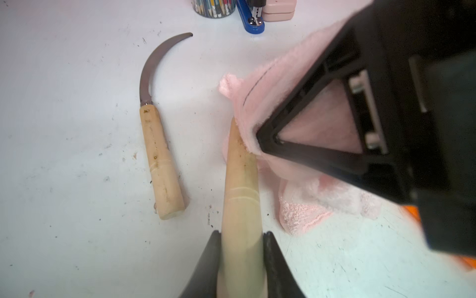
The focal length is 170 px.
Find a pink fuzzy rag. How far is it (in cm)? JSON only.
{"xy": [313, 195], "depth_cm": 10.8}
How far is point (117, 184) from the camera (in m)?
0.179
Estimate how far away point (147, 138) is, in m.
0.183
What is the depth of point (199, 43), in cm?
28.4
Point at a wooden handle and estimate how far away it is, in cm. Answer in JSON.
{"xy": [169, 200], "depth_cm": 15.3}
